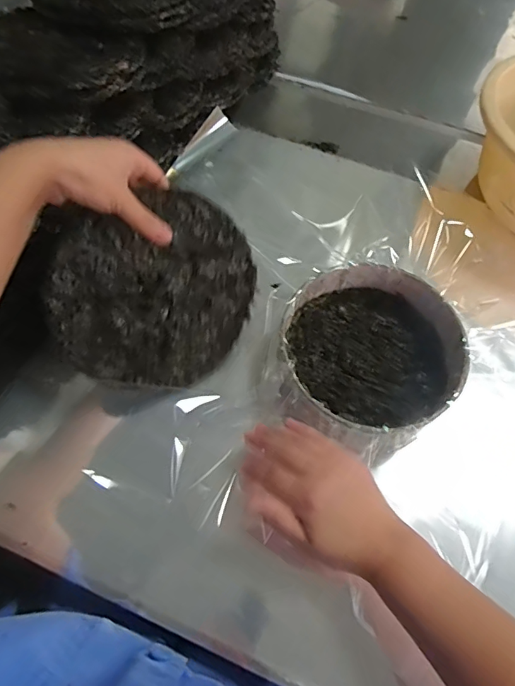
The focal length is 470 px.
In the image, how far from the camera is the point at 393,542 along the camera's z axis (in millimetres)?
373

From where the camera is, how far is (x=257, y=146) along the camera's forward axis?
28.04 inches

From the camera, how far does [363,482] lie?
15.29 inches

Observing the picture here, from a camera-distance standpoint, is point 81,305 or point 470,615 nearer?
point 470,615

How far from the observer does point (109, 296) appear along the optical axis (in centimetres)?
45.7

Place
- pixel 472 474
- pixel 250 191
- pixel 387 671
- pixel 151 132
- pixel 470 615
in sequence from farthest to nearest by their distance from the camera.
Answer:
pixel 250 191 → pixel 151 132 → pixel 472 474 → pixel 387 671 → pixel 470 615

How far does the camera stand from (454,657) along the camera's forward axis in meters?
0.329

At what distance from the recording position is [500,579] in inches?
17.21

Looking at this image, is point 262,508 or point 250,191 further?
point 250,191

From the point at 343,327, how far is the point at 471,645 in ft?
1.033

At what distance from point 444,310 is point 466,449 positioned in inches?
6.01

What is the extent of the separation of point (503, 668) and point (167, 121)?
66.0 centimetres

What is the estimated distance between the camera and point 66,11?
0.514 meters

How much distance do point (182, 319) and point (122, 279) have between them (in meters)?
0.073

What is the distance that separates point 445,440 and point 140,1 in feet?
1.971

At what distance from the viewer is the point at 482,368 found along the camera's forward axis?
1.761 ft

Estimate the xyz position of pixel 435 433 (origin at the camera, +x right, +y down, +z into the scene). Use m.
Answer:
(0.198, 0.100, 0.520)

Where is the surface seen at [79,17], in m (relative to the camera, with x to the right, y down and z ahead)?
(-0.197, -0.362, 0.511)

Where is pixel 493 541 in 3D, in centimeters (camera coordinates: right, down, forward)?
(22.9, 19.2, 45.8)

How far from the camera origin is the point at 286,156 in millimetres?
710

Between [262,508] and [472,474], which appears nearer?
[262,508]

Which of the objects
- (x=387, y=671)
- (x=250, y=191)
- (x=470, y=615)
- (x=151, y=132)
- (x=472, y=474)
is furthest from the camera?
(x=250, y=191)

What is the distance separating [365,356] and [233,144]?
15.70 inches
